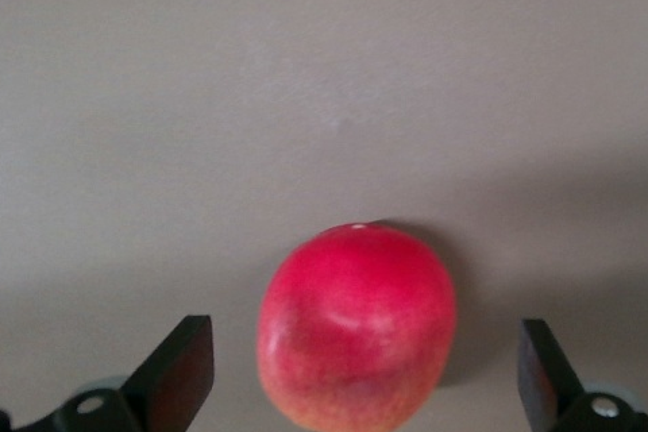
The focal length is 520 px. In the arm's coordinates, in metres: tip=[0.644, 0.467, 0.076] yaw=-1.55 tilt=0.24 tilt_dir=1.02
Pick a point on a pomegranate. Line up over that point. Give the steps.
Pomegranate: at (357, 311)
Spot straight below the gripper: (375, 324)
Offset right in the image ≈ -0.006 m
Offset up in the image ≈ 0.004 m
Image right, in the arm's axes = (cos(yaw), sin(yaw)) = (cos(-1.55), sin(-1.55)) = (0.021, -1.000)
Image up, in the arm's axes = (-sin(yaw), cos(yaw)) = (1.000, 0.021)
Move = offset right * image right + offset up * image up = -0.006 * (0.021, -1.000) + 0.004 * (1.000, 0.021) = (0.004, 0.006) m
Target = tip + move = (0.644, 0.467) + (0.004, 0.006) = (0.648, 0.473) m
Length of the move = sqrt(0.004^2 + 0.006^2) = 0.007 m
Already lined up (within 0.02 m)? 0.007 < 0.02, so yes
